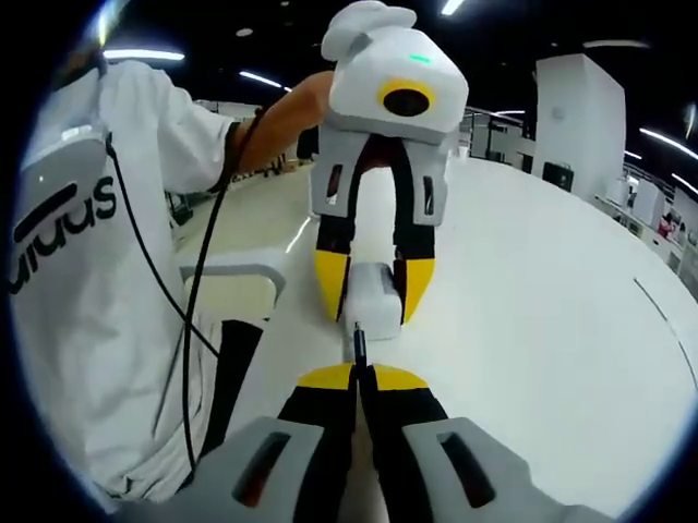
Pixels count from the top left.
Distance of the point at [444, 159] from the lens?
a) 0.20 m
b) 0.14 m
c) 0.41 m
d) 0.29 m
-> b
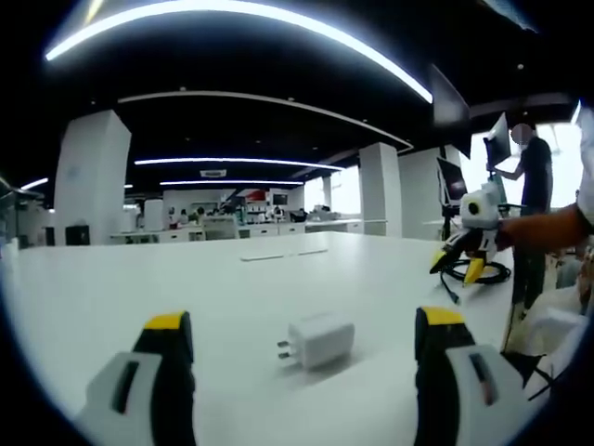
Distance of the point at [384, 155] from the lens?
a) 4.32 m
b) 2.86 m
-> a
